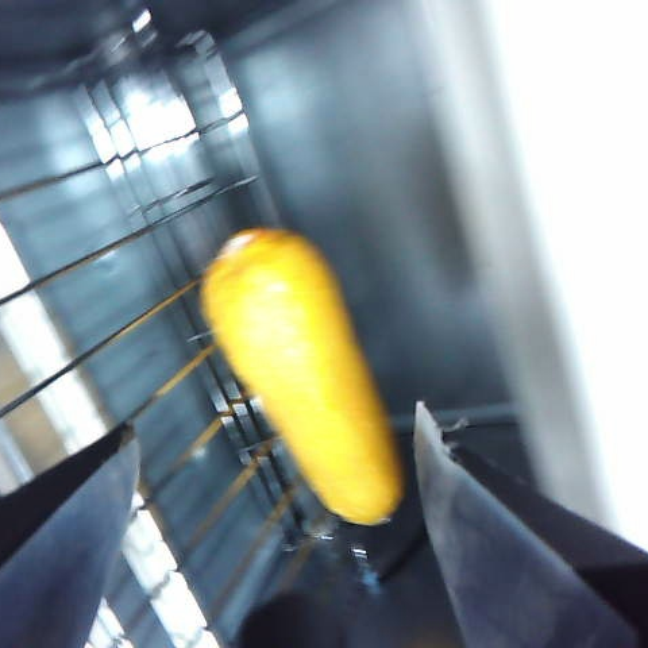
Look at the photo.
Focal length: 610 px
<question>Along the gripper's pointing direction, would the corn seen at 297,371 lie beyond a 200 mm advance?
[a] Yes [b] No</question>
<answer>b</answer>
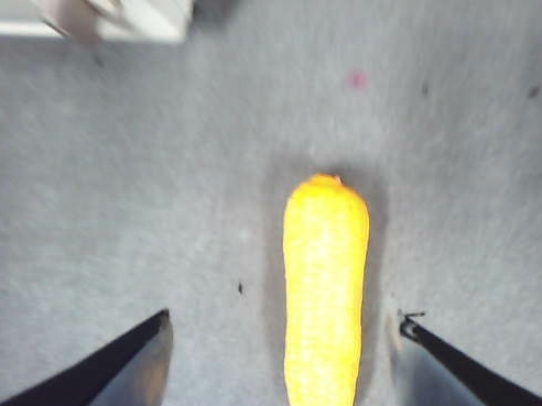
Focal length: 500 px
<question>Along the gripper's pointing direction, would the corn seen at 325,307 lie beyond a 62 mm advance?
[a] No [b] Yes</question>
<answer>b</answer>
